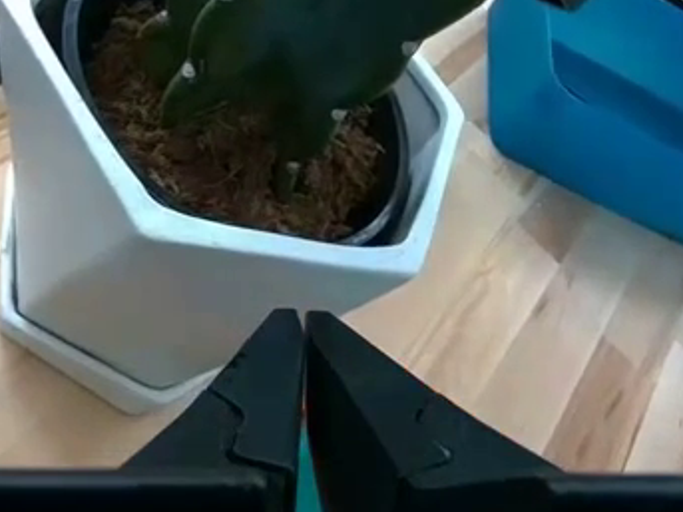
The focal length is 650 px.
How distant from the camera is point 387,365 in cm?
8.5

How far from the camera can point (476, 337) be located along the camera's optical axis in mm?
367

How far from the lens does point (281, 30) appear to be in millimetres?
140

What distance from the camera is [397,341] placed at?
0.339 meters

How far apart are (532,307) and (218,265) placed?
0.289 m

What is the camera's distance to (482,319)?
37.6cm

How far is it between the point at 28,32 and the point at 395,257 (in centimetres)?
10.6

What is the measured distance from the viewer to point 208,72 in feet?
0.505

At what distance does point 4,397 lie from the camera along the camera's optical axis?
230 millimetres

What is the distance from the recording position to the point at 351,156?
20.8 centimetres

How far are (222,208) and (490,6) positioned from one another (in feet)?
1.456

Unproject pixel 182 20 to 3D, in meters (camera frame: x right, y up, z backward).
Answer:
(-0.043, 0.064, -0.168)

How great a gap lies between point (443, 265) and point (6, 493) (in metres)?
0.355

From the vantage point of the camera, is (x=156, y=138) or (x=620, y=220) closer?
(x=156, y=138)

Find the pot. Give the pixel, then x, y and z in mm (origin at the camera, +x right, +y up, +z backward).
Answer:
[229, 289], at (-29, -9, -164)

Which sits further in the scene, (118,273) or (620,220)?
(620,220)

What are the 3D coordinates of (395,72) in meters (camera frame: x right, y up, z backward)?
(0.012, 0.041, -0.145)

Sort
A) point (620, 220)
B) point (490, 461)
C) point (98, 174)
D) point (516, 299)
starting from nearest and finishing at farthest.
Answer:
1. point (490, 461)
2. point (98, 174)
3. point (516, 299)
4. point (620, 220)
